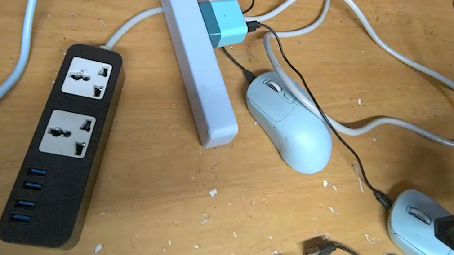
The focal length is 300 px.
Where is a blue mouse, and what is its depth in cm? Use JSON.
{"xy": [298, 132], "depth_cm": 28.4}
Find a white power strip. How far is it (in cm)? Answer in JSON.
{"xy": [196, 59], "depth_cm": 27.6}
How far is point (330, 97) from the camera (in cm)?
35.2
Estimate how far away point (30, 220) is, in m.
0.211
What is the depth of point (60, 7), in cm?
31.4
